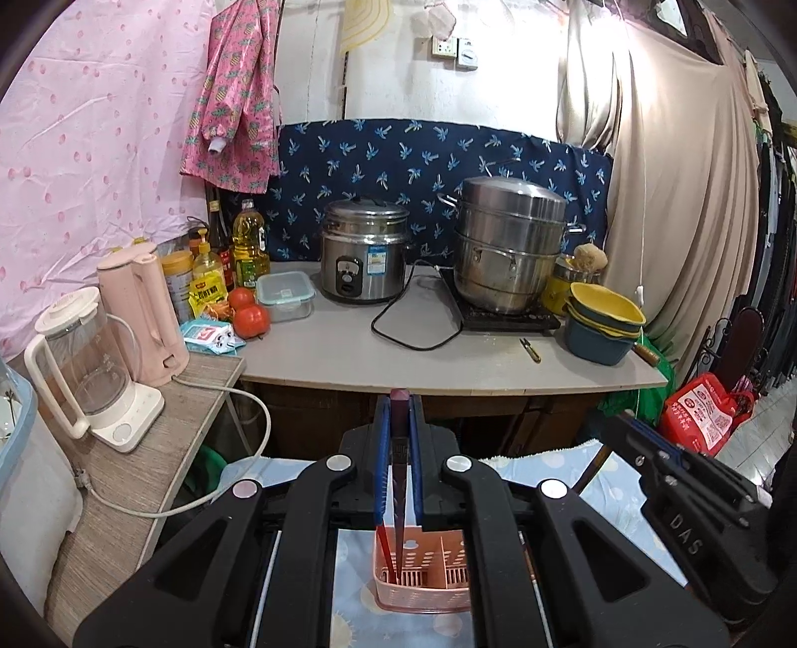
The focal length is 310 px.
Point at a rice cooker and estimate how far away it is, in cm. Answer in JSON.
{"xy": [366, 252], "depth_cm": 74.6}
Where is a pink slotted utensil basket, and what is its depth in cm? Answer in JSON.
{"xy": [424, 573], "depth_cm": 27.9}
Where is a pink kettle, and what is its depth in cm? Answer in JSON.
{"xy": [142, 319], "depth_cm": 37.7}
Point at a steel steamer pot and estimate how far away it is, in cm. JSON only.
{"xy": [511, 244], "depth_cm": 64.9}
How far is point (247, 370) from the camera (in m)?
0.56
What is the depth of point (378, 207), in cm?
75.0
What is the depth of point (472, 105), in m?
0.88
